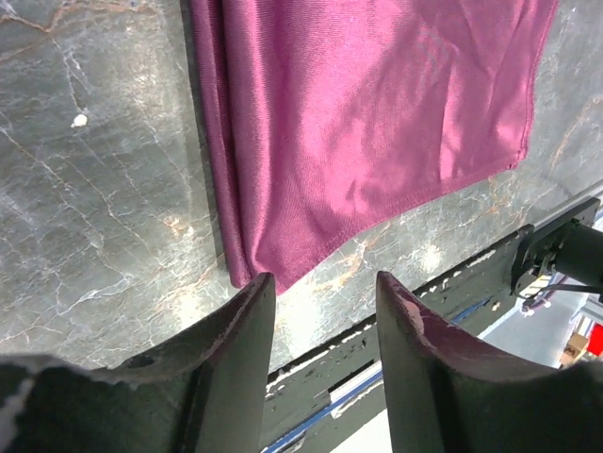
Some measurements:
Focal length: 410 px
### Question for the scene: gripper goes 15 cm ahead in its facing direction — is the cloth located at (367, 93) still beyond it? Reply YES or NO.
NO.

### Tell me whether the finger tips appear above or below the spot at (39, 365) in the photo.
Above.

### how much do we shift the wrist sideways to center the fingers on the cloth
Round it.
2 cm right.

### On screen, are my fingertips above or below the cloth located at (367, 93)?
Below.

